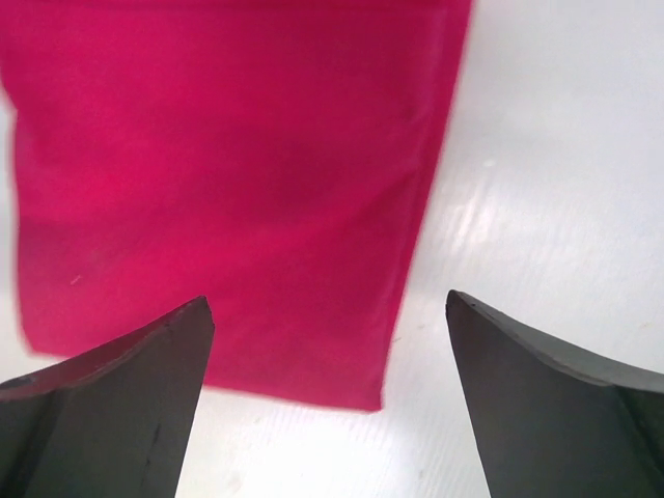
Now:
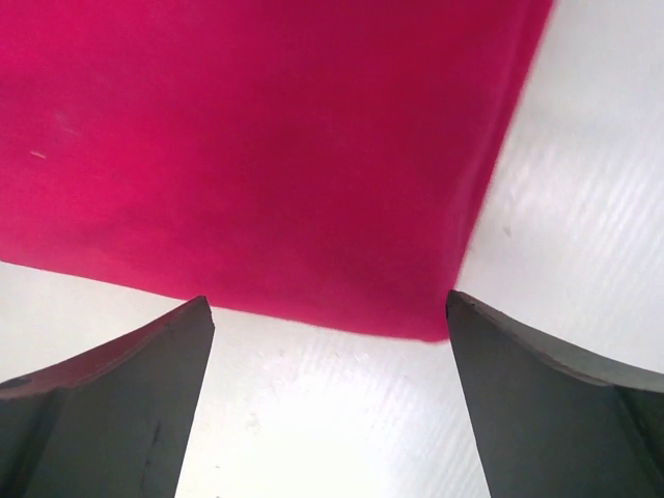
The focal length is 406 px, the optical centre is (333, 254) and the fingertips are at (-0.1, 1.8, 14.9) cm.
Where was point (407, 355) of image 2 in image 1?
[354, 421]
